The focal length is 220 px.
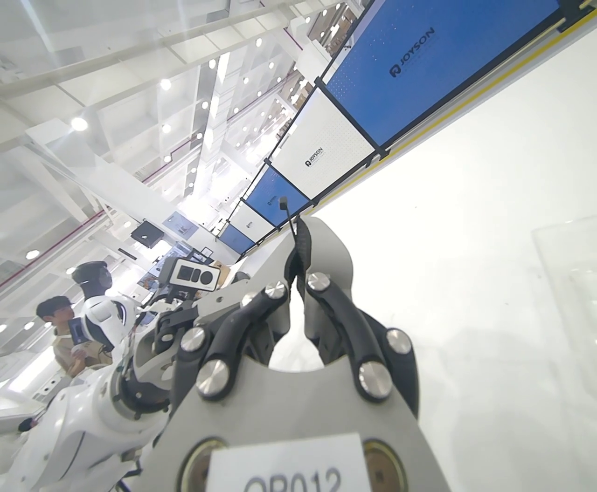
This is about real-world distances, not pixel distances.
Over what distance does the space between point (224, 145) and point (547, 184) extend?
790.6cm

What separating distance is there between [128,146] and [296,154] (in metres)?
5.735

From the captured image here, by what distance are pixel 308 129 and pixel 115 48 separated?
5.605 metres

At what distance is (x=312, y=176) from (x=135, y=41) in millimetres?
5703

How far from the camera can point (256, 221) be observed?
4260 mm

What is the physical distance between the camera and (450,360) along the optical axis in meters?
0.158

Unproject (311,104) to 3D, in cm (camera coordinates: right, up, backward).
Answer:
(10.6, 144.4, -232.2)

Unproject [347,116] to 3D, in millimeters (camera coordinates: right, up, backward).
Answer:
(495, 1281, -2285)

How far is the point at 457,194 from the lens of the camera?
27.4cm

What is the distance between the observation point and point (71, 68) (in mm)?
4211

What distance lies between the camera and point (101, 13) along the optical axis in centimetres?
387.6

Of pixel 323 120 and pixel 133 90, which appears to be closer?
pixel 323 120

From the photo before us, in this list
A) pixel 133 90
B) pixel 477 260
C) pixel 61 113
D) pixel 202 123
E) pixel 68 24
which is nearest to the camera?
pixel 477 260

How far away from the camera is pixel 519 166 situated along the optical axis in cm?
22.8

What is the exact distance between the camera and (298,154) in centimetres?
285.9

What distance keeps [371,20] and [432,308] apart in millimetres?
2390

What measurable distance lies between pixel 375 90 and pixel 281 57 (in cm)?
745.2

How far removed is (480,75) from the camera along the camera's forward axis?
5.567 feet

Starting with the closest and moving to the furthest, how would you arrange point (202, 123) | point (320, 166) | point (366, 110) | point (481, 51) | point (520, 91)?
point (520, 91) → point (481, 51) → point (366, 110) → point (320, 166) → point (202, 123)

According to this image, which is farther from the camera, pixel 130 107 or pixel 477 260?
pixel 130 107

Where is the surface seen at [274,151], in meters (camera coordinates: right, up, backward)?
(-0.396, 1.174, -2.970)

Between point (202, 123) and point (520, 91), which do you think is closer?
point (520, 91)

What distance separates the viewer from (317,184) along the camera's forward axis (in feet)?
10.263
